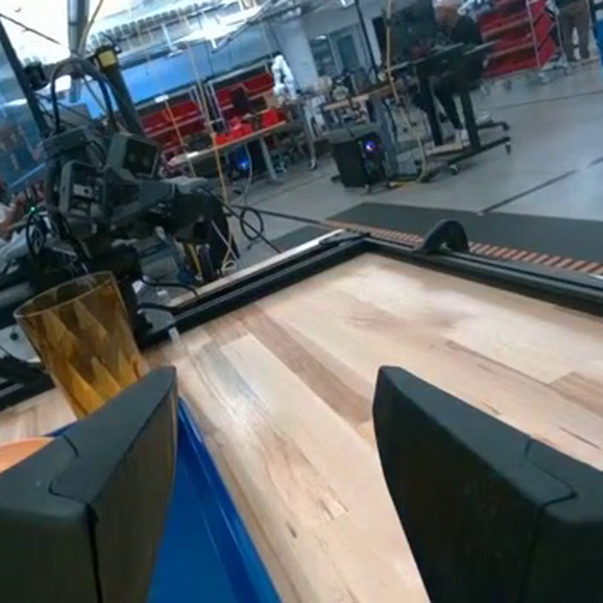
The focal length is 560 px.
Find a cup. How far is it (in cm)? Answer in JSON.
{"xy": [81, 343], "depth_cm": 44.7}
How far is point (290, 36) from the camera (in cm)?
537.8
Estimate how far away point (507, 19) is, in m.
5.450
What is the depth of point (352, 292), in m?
0.702
